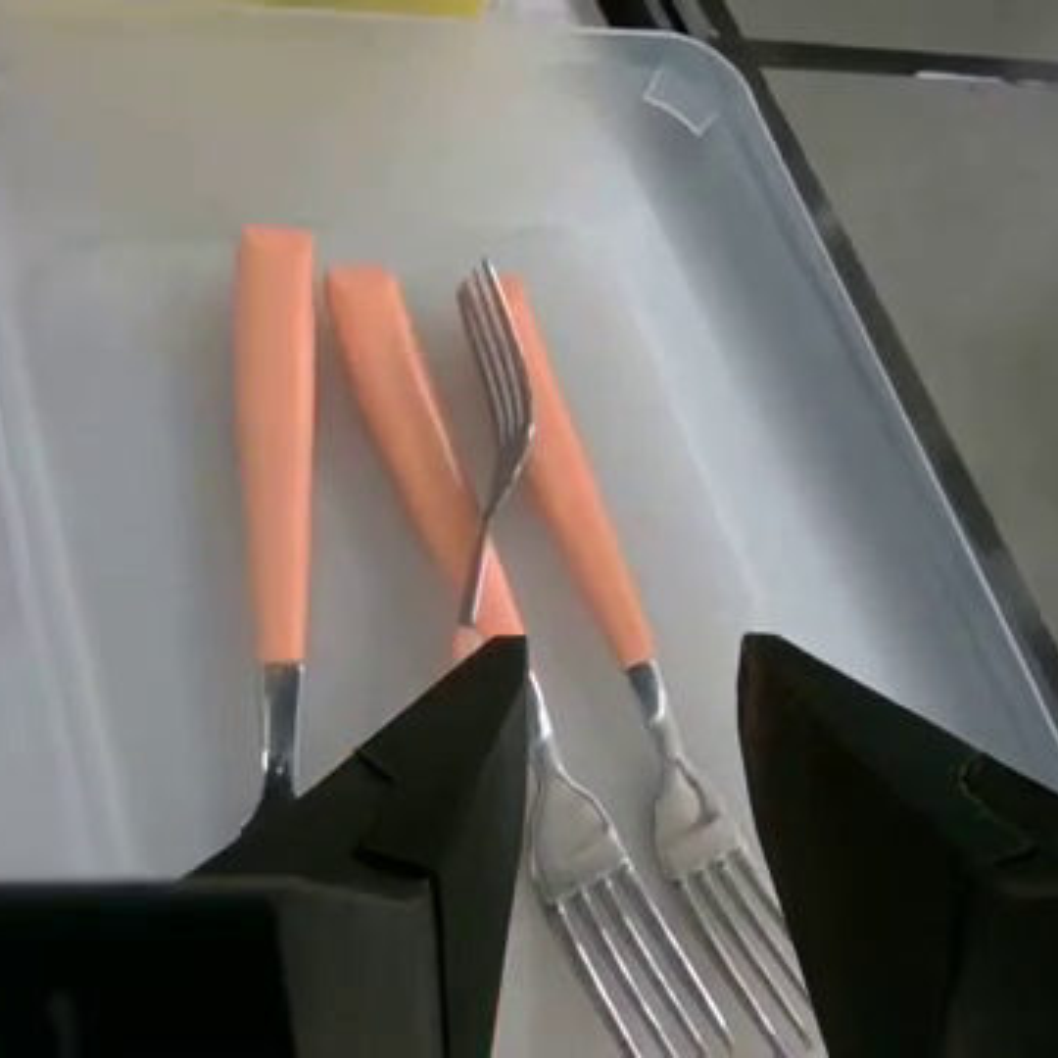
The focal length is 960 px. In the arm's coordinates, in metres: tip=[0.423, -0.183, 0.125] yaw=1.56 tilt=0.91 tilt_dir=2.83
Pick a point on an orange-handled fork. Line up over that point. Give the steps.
Orange-handled fork: pixel (601, 912)
Where the gripper would land: (412, 851)
Gap right in the picture ≈ 0.045 m
Gap up in the picture ≈ -0.011 m
Picture right, in the arm's axes = (cos(yaw), sin(yaw)) = (cos(1.56), sin(1.56)) = (0.011, 1.000)
Picture up, in the arm's axes = (-sin(yaw), cos(yaw)) = (-1.000, 0.011)
Move = gap right · picture right + gap up · picture up = 0.045 · (0.011, 1.000) + (-0.011) · (-1.000, 0.011) = (0.011, 0.045) m
Goal = tip + move = (0.423, -0.183) + (0.011, 0.045) = (0.434, -0.138) m
Distance to move = √(0.011² + 0.045²) = 0.046 m
Lined up before the move (within 0.02 m)? 0.046 ≥ 0.02, so no
